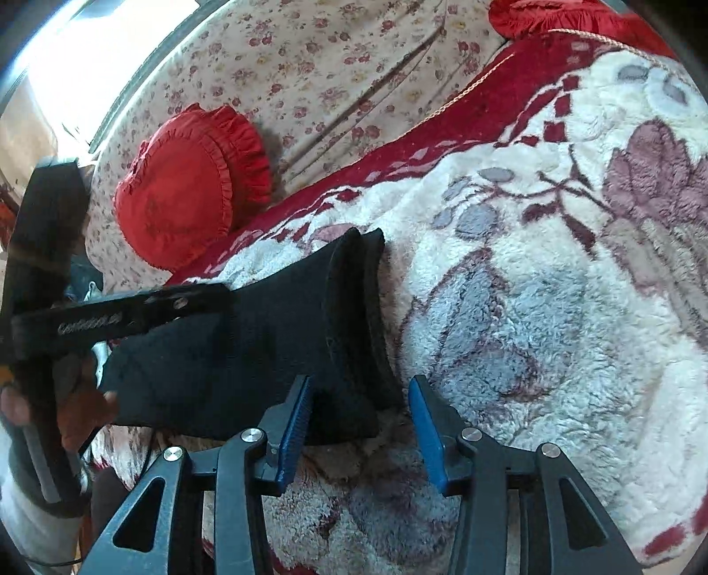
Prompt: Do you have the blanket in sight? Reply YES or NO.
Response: YES.

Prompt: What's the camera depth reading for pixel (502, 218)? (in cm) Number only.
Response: 12.9

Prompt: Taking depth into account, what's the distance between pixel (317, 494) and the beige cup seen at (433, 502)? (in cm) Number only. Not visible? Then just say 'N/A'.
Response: N/A

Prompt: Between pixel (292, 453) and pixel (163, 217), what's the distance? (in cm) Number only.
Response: 53.7

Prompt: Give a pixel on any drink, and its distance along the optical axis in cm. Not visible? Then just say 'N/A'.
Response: N/A

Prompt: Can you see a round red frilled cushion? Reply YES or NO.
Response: YES.

